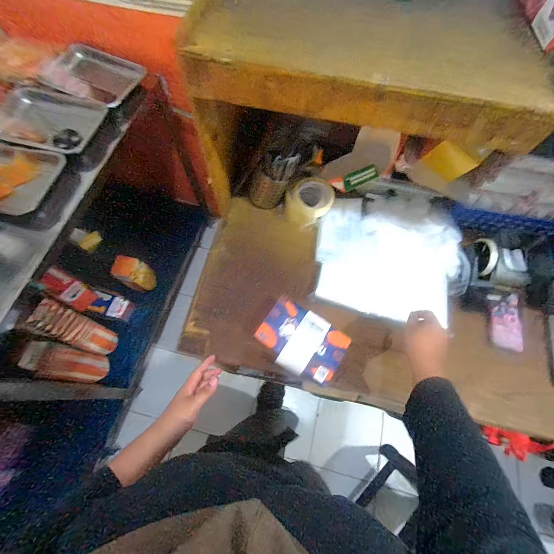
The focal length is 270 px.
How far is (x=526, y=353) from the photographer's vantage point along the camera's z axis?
2.051ft

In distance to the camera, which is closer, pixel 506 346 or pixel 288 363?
pixel 288 363

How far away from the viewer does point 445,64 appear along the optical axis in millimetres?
390

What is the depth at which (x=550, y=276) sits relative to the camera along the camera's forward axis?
0.63 m

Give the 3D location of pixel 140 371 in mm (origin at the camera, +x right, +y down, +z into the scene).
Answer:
(-621, 432, 1249)

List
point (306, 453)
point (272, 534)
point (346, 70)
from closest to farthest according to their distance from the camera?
point (272, 534) < point (346, 70) < point (306, 453)

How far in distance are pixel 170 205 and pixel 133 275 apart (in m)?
0.36

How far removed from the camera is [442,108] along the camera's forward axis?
0.36 m

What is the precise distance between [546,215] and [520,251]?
0.311 feet

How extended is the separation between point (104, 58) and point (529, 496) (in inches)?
97.76

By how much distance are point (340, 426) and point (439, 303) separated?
0.89 meters

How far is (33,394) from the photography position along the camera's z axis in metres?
0.94

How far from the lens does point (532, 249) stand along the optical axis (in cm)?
67.1

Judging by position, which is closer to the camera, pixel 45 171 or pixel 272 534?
pixel 272 534

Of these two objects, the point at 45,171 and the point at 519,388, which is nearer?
the point at 519,388

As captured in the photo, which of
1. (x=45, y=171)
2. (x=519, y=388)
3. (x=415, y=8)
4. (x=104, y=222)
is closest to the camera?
(x=415, y=8)

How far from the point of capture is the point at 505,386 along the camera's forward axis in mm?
609

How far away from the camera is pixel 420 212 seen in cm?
71.5

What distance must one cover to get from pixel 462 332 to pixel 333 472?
0.95 metres

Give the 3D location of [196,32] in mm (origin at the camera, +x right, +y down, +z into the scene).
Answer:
(-113, -342, 383)

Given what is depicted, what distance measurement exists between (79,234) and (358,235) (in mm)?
982

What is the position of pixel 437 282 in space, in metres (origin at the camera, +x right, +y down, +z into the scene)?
(0.386, 0.012, 0.658)

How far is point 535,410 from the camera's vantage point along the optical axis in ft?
1.97
